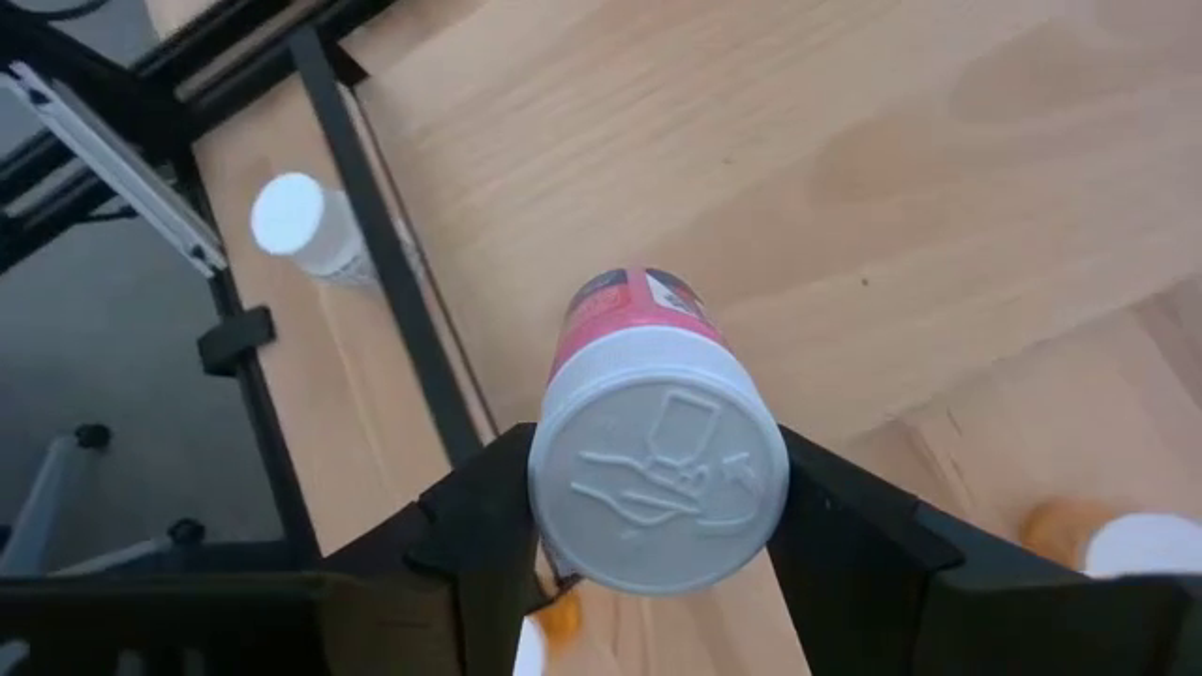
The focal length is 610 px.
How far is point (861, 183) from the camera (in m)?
0.180
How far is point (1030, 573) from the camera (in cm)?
5.7
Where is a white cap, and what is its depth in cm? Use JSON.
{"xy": [658, 453], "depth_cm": 8.7}
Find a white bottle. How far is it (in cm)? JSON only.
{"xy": [303, 216], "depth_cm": 30.0}
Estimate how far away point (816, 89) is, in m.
0.187
